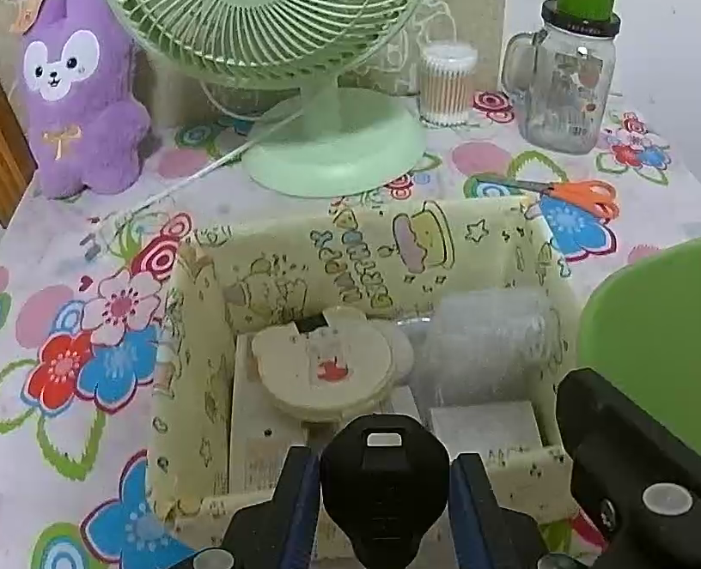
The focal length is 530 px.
**Quick one: depth of pixel <512, 112>?
Options: 529 mm | 1021 mm | 274 mm**
529 mm

**Distance of pixel <24, 308> relative to pixel <527, 91>?
Options: 756 mm | 493 mm**
493 mm

**Report the depth value at pixel <391, 81>.
Options: 349 mm | 560 mm | 217 mm | 135 mm**
560 mm

**I'm wondering how far pixel <391, 81> is from pixel <512, 112>.
Options: 86 mm | 221 mm | 138 mm | 354 mm**
138 mm

